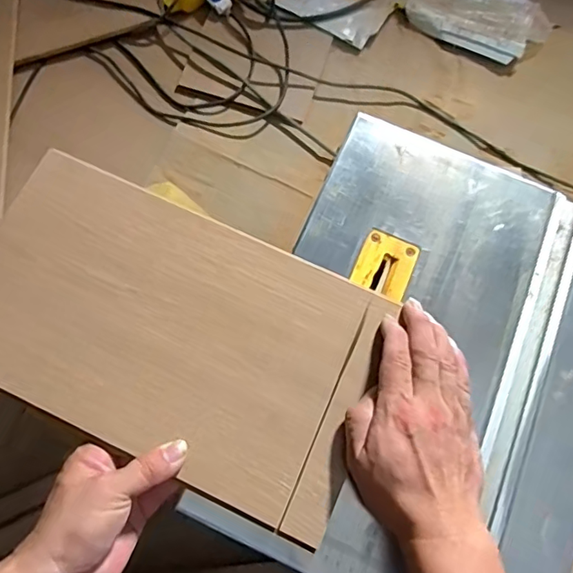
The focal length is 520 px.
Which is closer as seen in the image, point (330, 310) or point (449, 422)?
point (449, 422)

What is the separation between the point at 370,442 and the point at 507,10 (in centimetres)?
88.1

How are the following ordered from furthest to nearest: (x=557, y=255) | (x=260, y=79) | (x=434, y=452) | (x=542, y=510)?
(x=260, y=79) > (x=557, y=255) > (x=542, y=510) > (x=434, y=452)

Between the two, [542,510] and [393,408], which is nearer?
[393,408]

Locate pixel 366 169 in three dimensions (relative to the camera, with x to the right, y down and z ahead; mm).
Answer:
(77, -113, 496)

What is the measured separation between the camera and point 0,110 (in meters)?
0.789

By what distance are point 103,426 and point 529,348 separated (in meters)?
0.366

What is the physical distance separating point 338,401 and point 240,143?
1.709 feet

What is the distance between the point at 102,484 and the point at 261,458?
0.120 meters

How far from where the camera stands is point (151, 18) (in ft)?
2.879

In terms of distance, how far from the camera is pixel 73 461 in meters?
0.391

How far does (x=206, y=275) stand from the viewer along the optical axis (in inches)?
17.49

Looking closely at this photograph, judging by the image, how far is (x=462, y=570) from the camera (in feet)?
1.140

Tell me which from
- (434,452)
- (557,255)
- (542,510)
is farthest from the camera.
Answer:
(557,255)

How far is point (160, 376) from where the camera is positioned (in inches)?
16.64

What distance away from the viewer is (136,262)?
441 millimetres

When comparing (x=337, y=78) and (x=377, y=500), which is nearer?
(x=377, y=500)

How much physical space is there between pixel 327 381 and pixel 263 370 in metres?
0.053

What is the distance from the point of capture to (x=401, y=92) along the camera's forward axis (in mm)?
863

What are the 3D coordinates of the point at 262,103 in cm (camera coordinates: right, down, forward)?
(-4.0, -29.8, 82.7)

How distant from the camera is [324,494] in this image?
1.330 feet

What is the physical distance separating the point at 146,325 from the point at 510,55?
31.22 inches

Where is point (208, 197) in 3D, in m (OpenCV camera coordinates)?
(-0.123, -0.141, 0.803)
